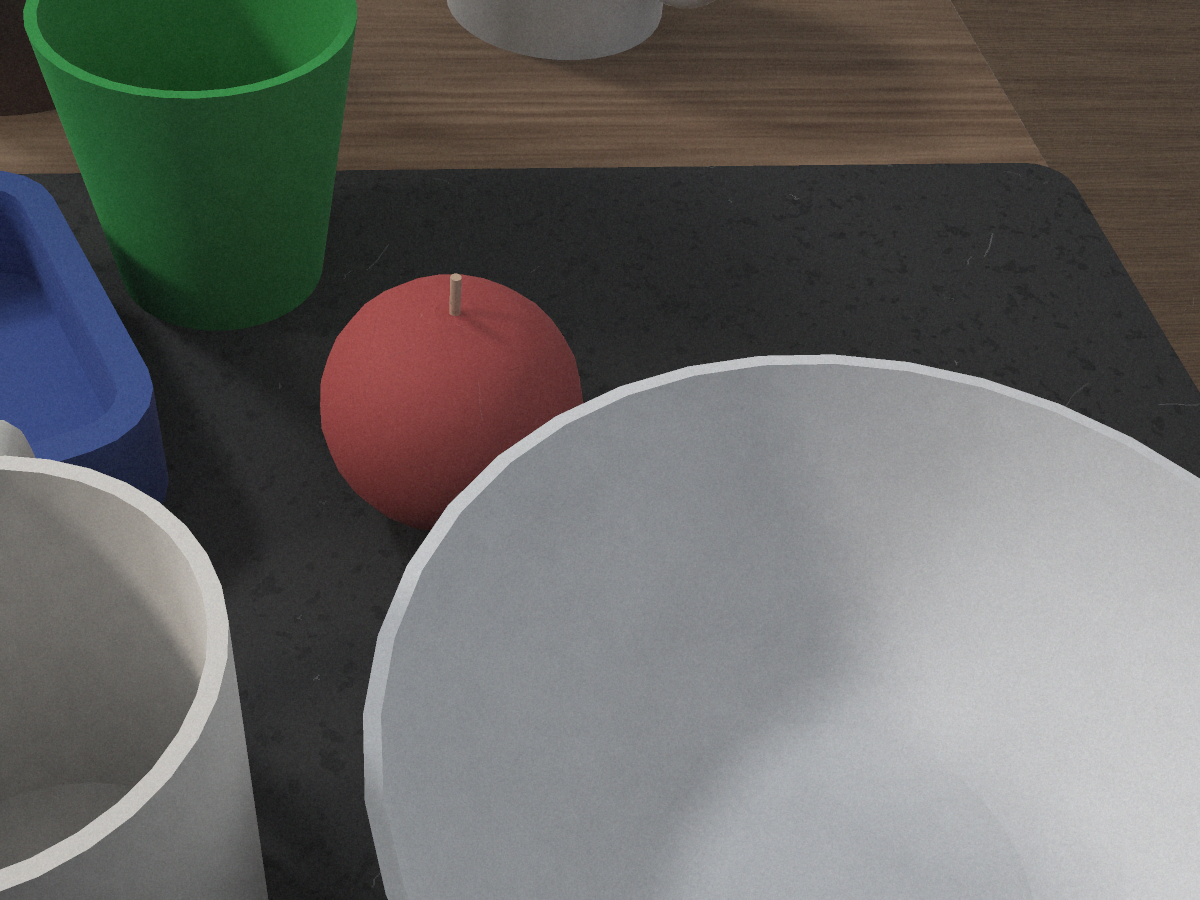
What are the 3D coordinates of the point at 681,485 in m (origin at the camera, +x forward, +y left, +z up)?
(0.326, -0.018, -0.008)

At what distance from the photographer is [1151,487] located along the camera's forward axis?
1.026ft

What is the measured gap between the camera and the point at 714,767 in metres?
0.318

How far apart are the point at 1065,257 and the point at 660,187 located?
0.128 meters

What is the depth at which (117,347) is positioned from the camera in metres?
0.351

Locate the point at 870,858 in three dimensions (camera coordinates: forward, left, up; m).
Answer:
(0.306, -0.056, -0.084)

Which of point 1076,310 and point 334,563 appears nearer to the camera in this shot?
point 334,563

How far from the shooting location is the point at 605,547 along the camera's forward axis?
0.319m

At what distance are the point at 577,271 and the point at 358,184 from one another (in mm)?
76

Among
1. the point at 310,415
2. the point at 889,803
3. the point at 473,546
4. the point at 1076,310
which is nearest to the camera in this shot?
the point at 473,546

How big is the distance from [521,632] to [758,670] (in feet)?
0.199

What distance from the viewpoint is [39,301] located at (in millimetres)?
401

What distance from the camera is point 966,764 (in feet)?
1.061

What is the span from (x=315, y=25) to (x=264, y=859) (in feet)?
0.708

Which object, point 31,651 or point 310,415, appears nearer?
point 31,651

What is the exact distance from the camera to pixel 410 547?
0.357 m

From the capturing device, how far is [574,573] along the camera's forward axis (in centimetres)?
31.4

